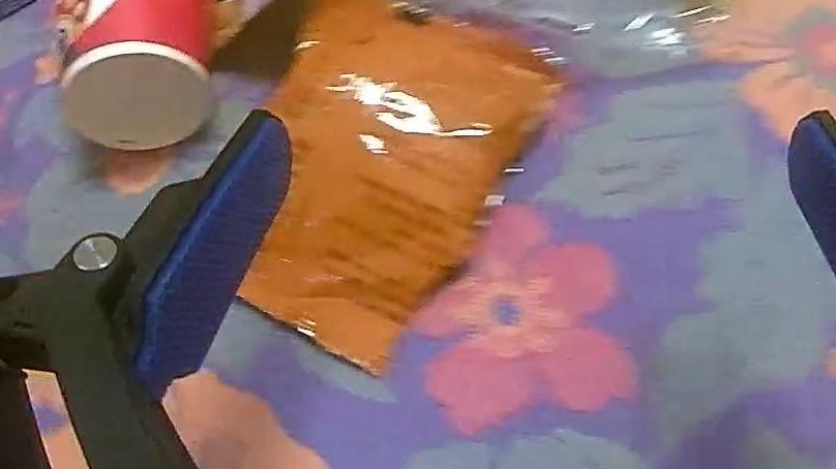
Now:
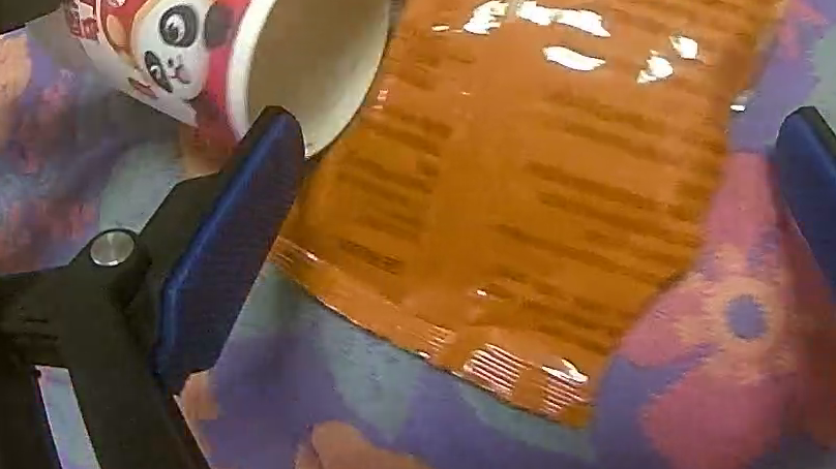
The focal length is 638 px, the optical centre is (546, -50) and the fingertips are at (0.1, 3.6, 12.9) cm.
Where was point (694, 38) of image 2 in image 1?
[481, 119]
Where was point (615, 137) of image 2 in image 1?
[420, 174]
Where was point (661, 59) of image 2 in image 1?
[457, 130]
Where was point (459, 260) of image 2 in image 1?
[304, 243]
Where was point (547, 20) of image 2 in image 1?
[382, 93]
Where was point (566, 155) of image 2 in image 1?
[386, 180]
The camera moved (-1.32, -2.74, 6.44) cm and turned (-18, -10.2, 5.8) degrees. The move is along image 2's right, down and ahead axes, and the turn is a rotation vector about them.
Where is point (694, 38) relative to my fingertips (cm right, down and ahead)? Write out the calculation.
Same point in image 1: (481, 119)
Lens distortion: small
With the camera's turn undone = (481, 119) rotated by (18, 10.2, -5.8) degrees = (603, -86)
Disparity in y = -86 − 38 = -124 px
Pixels from centre = -86 − (-50) = -36 px
Depth = (focal length × move down − pixels from centre × move ahead) / disparity = (638 × (-2.74) − (-36) × 6.44) / (-124) = (-1748.12 − (-231.84)) / (-124) = -1516.28 / (-124) = 12.2 cm
Right of the camera = (x − centre x) × depth / focal length = (694 − 546) × 12.2 / 638 = 2.8 cm
Down from the camera = (y − centre y) × depth / focal length = (38 − (-50)) × 12.2 / 638 = 1.7 cm
From the fingertips = (right, down, depth) − fingertips = (2.8, 1.7, 12.2) − (0.1, 3.6, 12.9) = (2.7, -1.9, -0.7) cm
Between the fingers? no
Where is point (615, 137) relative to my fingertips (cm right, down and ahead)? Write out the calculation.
Same point in image 1: (420, 174)
Lens distortion: small
With the camera's turn undone = (420, 174) rotated by (18, 10.2, -5.8) degrees = (551, -32)
Disparity in y = -32 − 137 = -169 px
Pixels from centre = -32 − (-50) = 18 px
Depth = (focal length × move down − pixels from centre × move ahead) / disparity = (638 × (-2.74) − 18 × 6.44) / (-169) = (-1748.12 − 115.92) / (-169) = -1864.04 / (-169) = 11.0 cm
Right of the camera = (x − centre x) × depth / focal length = (615 − 546) × 11.0 / 638 = 1.2 cm
Down from the camera = (y − centre y) × depth / focal length = (137 − (-50)) × 11.0 / 638 = 3.2 cm
From the fingertips = (right, down, depth) − fingertips = (1.2, 3.2, 11.0) − (0.1, 3.6, 12.9) = (1.1, -0.4, -1.9) cm
Between the fingers? yes
